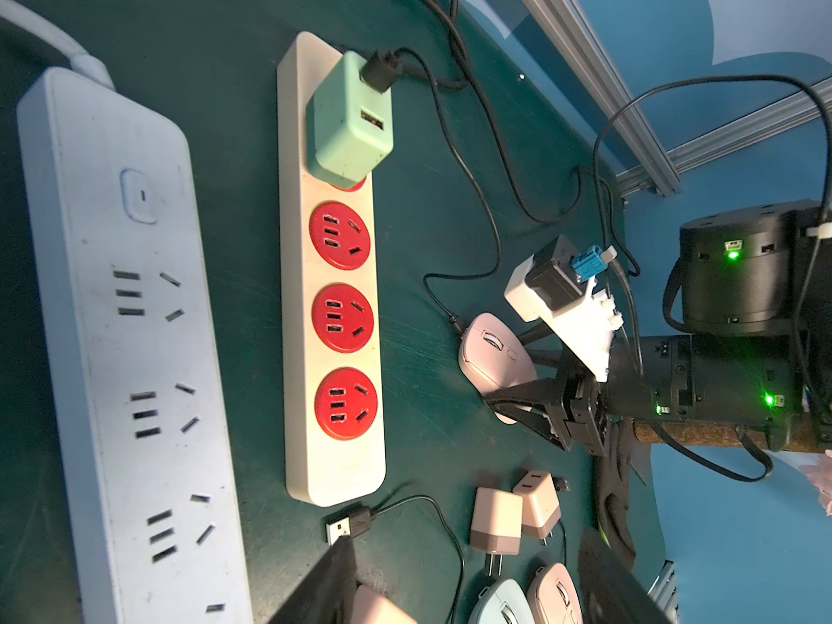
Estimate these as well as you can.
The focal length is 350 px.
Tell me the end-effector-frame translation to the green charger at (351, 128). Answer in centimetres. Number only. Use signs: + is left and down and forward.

[+5.3, -9.7, +12.1]

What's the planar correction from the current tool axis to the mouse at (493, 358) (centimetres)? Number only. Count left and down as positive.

[-2.2, +6.1]

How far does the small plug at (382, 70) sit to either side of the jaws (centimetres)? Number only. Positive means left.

+3.9

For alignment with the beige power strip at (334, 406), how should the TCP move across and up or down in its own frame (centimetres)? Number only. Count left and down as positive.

[+6.9, +2.3]

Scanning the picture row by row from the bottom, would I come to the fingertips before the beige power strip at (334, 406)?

Yep

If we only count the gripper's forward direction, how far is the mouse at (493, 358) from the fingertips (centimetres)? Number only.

19.8

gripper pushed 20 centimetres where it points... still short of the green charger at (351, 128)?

Nope

